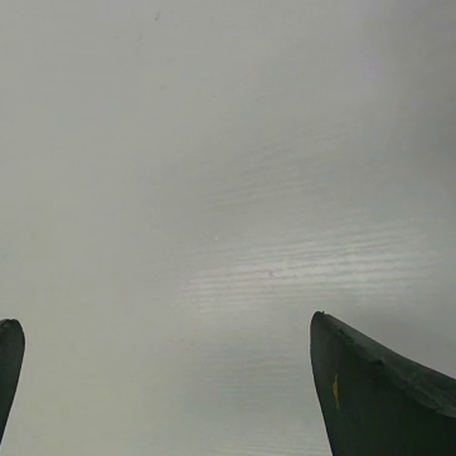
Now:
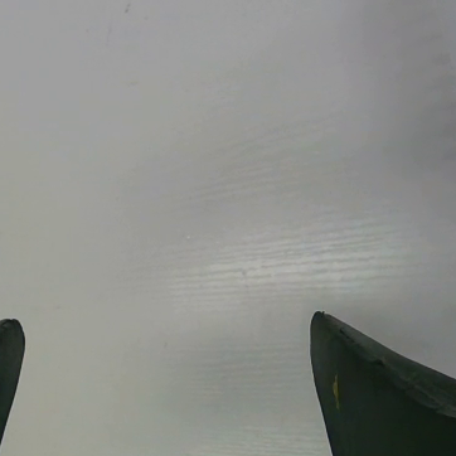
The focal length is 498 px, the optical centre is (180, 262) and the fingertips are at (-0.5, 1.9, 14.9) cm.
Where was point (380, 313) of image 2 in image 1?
[404, 314]
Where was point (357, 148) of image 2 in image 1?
[382, 152]
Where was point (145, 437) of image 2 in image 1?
[169, 435]
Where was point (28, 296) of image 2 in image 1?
[52, 297]
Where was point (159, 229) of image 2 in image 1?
[186, 231]
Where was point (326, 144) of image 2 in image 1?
[352, 148]
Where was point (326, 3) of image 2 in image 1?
[354, 8]
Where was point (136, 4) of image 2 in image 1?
[167, 10]
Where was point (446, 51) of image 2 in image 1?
out of view
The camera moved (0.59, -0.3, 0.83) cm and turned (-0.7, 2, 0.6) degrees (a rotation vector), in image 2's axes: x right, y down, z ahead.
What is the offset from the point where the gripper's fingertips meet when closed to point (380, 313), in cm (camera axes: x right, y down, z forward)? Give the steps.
Match in image 1: (404, 314)
Lens distortion: small
Corrected for the turn = (404, 314) rotated by (0.7, -2, -0.6) degrees = (384, 305)
Parallax in y = 305 - 313 = -8 px, too small to triangulate
Estimated depth ≈ 23.0 cm
Right of the camera = (x - centre x) × depth / focal length = (380 - 180) × 23.0 / 498 = 9.2 cm
Down from the camera = (y - centre y) × depth / focal length = (313 - 262) × 23.0 / 498 = 2.4 cm
From the fingertips = (right, down, depth) - fingertips = (9.2, 2.4, 23.0) - (-0.5, 1.9, 14.9) = (9.7, 0.5, 8.1) cm
Between the fingers? no
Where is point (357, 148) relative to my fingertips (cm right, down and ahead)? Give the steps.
Match in image 1: (382, 152)
Lens distortion: small
Corrected for the turn = (382, 152) rotated by (0.7, -2, -0.6) degrees = (361, 145)
Parallax in x = 361 - 357 = 4 px, too small to triangulate
Estimated depth ≈ 23.9 cm
Right of the camera = (x - centre x) × depth / focal length = (357 - 180) × 23.9 / 498 = 8.5 cm
Down from the camera = (y - centre y) × depth / focal length = (148 - 262) × 23.9 / 498 = -5.5 cm
From the fingertips = (right, down, depth) - fingertips = (8.5, -5.5, 23.9) - (-0.5, 1.9, 14.9) = (9.0, -7.4, 9.0) cm
Between the fingers? no
